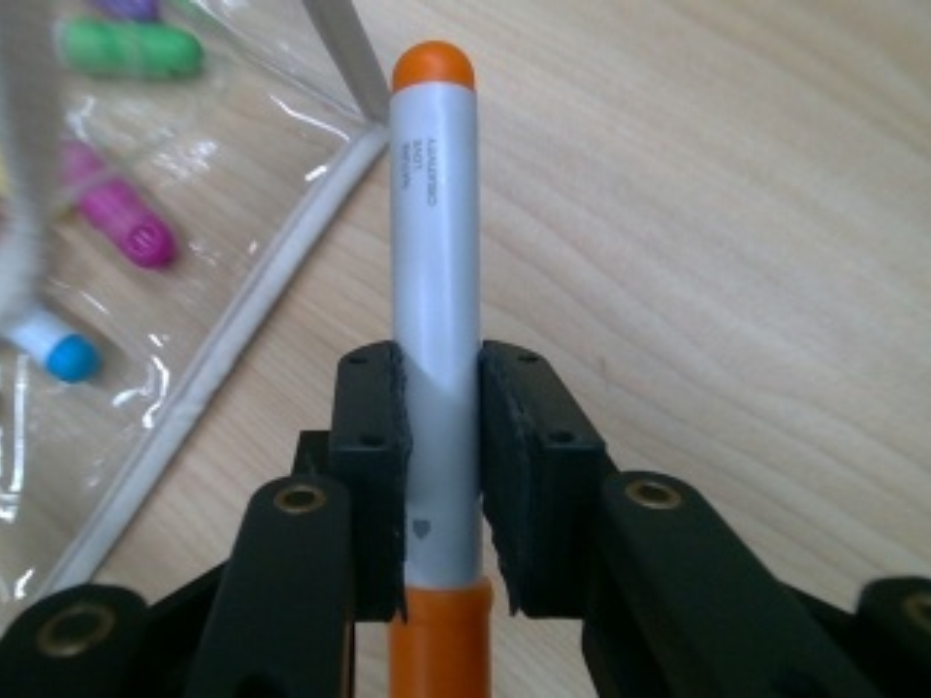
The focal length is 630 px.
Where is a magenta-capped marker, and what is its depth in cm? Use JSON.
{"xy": [114, 210], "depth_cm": 19.5}
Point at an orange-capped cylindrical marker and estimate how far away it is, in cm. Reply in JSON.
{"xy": [440, 647], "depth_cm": 9.6}
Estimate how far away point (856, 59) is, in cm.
19.9
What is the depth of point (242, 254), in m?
0.205
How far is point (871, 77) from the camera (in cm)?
19.7
